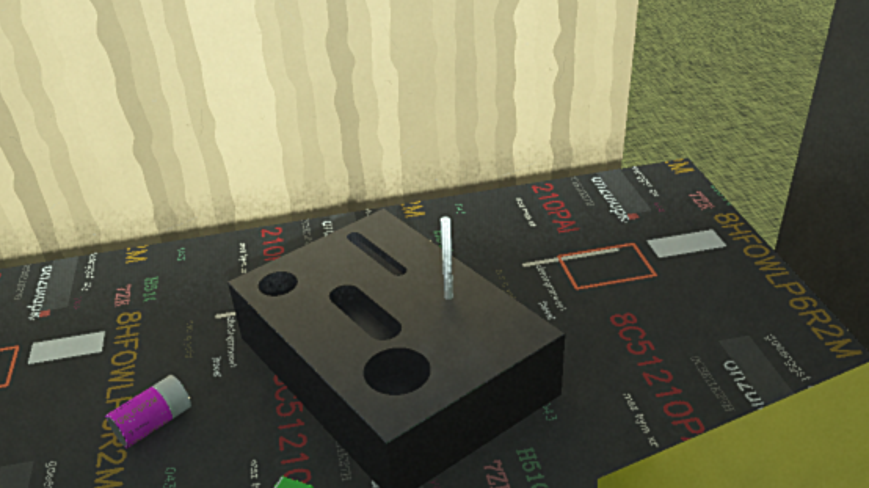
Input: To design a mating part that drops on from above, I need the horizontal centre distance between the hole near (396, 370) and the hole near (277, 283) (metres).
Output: about 0.126 meters
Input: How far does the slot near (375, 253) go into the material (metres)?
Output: about 0.008 meters
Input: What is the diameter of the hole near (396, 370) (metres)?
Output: about 0.042 meters
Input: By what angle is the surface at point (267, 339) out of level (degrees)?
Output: about 90°
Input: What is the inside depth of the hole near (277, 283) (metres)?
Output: about 0.017 meters
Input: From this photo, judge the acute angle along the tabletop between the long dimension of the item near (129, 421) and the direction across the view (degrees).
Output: about 46°
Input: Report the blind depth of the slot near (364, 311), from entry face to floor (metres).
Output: about 0.016 meters
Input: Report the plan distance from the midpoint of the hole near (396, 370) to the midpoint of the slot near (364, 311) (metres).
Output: about 0.062 meters
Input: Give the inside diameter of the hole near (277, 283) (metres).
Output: about 0.029 meters
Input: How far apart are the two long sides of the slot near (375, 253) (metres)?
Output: about 0.012 meters
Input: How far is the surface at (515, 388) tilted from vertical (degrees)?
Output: about 0°
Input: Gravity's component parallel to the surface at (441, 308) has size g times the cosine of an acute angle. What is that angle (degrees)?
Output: about 90°
